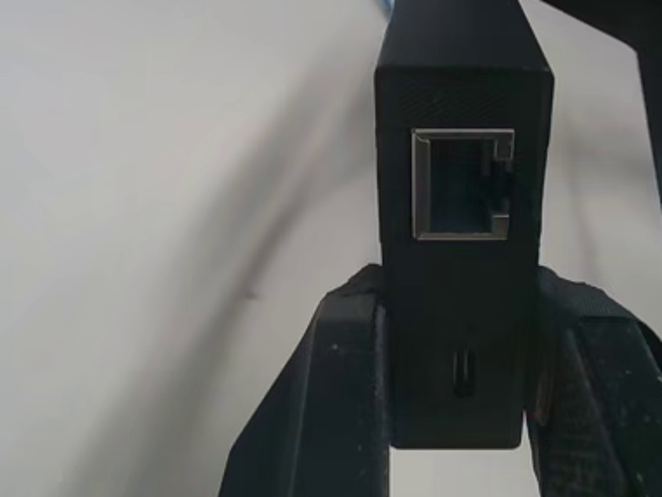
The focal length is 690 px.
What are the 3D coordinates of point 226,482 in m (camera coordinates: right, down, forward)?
(-0.010, 0.022, 0.065)

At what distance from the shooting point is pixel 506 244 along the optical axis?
0.270 ft

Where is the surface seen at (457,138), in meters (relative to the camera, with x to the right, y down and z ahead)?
(0.015, -0.013, 0.080)

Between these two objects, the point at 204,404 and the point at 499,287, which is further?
the point at 204,404

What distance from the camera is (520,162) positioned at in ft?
0.263

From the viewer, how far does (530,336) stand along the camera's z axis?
0.086 meters

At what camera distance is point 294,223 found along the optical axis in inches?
10.47

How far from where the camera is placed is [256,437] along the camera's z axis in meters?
0.068

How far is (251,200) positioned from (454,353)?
0.617 ft

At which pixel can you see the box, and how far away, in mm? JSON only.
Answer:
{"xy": [459, 249], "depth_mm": 83}

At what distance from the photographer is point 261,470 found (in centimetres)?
6.5

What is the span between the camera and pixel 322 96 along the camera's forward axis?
0.349 metres

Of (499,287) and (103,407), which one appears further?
(103,407)

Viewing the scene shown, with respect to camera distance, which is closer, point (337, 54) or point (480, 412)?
point (480, 412)

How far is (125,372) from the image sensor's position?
0.630ft

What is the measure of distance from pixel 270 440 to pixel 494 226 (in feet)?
0.119
